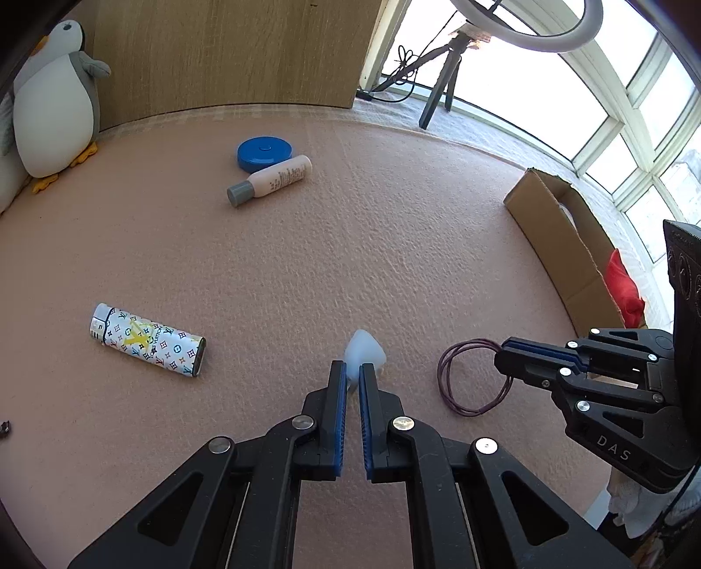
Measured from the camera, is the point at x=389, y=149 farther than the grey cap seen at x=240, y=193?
Yes.

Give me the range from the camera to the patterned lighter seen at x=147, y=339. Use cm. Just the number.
11.4

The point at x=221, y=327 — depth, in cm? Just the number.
14.1

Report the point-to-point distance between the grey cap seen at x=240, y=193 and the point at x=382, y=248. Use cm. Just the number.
11.3

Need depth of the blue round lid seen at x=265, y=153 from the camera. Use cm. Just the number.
20.1

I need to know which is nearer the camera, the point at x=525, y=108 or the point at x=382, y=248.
point at x=382, y=248

